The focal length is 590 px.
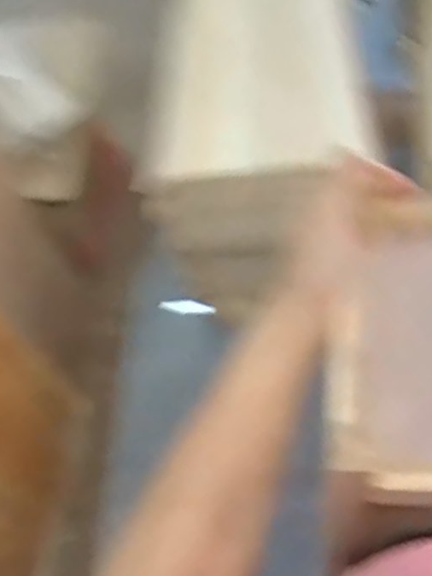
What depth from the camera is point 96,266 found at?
0.903m

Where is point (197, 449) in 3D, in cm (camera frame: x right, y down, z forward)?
(-1.0, 9.3, 33.3)

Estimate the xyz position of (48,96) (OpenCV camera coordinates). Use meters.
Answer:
(-0.209, -0.239, 0.869)

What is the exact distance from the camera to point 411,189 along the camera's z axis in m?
0.416

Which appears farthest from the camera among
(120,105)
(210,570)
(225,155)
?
(120,105)

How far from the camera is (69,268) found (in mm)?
879

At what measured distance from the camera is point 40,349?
2.720 ft

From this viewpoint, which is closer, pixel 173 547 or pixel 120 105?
pixel 173 547

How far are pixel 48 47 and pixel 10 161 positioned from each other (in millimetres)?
251

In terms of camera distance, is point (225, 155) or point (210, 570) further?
point (225, 155)

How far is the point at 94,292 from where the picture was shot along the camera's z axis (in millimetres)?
902

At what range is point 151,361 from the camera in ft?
2.794

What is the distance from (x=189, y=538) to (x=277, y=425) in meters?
0.082

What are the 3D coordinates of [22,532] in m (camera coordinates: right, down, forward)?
(-0.230, 0.298, 0.722)

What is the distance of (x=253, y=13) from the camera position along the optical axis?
777 mm

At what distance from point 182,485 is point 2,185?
597mm

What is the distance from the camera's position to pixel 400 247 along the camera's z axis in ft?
1.331

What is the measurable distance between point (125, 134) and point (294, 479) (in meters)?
0.838

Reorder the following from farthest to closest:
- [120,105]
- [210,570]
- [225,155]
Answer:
[120,105], [225,155], [210,570]

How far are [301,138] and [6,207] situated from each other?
0.381 metres

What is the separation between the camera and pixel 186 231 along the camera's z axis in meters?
0.724

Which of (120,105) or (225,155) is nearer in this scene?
(225,155)

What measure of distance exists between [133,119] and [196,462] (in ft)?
2.748
